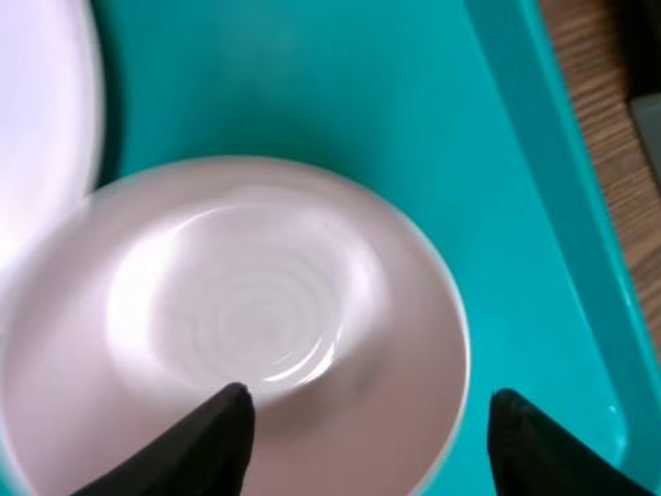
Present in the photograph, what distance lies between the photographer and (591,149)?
16.4cm

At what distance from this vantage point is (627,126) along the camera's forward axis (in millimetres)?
163

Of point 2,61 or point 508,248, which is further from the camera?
point 508,248

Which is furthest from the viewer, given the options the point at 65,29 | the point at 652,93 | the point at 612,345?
the point at 612,345

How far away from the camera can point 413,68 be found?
149mm

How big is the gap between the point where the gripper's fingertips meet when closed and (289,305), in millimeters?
66

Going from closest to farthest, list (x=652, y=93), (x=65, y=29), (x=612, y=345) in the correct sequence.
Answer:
(x=65, y=29), (x=652, y=93), (x=612, y=345)

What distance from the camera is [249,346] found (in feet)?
0.514

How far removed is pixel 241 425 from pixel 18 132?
0.110 m

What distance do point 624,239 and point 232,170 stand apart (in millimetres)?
157

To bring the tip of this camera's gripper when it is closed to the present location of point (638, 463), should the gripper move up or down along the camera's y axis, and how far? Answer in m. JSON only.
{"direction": "down", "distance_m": 0.068}

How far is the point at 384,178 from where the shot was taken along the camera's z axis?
157 mm

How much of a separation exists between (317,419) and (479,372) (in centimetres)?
7.1

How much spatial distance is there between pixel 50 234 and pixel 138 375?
5.1 centimetres

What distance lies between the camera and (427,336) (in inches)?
5.86

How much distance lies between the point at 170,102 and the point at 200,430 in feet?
0.352

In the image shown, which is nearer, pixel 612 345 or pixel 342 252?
pixel 342 252

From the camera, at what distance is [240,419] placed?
0.090 metres

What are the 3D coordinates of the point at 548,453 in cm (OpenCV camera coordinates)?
(3.2, 3.1, 6.3)

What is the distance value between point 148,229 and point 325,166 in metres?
0.060

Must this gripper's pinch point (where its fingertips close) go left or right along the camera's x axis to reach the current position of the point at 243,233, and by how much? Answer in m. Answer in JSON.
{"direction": "left", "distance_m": 0.036}

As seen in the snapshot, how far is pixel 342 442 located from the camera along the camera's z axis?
0.154 metres

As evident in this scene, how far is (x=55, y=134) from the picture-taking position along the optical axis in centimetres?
13.8

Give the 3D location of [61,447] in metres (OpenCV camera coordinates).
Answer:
(-0.076, 0.057, 0.134)

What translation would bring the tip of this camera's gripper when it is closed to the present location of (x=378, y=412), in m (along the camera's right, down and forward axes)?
(0.008, 0.022, 0.057)

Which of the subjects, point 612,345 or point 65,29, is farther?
point 612,345

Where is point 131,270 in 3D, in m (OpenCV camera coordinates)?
(-0.062, 0.007, 0.147)
